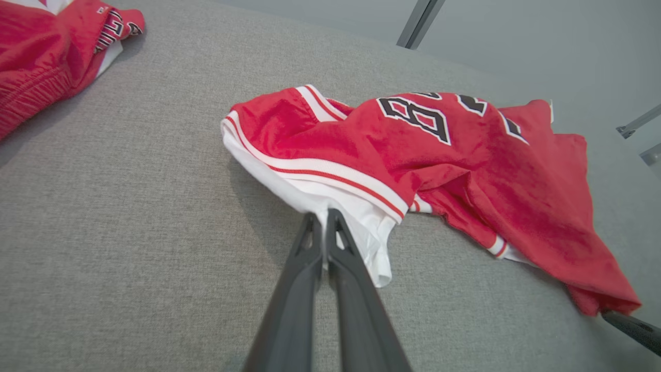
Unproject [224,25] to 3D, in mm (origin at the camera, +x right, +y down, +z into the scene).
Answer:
(-122, -200, 287)

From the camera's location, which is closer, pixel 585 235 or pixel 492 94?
pixel 585 235

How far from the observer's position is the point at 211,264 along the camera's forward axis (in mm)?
158

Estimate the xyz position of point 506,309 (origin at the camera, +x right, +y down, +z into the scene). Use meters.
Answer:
(0.145, 0.092, 0.203)

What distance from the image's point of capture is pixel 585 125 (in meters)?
0.457

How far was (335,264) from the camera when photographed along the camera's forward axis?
7.8 centimetres

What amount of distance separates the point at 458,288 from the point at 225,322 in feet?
0.565

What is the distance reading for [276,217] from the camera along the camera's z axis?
18.1cm

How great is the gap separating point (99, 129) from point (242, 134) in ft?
0.360

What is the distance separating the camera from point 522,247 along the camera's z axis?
211 millimetres

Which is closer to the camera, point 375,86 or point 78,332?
point 78,332

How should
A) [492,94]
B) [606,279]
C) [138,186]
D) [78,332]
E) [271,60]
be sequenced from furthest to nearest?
[492,94]
[271,60]
[606,279]
[138,186]
[78,332]

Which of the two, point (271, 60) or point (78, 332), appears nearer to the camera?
point (78, 332)

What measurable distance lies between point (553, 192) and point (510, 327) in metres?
0.116

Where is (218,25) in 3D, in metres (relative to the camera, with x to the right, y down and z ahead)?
(-0.127, -0.197, 0.283)

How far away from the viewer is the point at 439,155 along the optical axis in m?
0.211

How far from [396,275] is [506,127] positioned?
6.17 inches

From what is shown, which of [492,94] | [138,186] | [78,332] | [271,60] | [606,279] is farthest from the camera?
[492,94]

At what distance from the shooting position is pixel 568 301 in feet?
0.729

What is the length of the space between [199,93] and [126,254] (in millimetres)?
142

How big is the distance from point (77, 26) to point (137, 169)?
130 millimetres

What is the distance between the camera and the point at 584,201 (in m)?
0.236

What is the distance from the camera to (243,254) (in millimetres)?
165
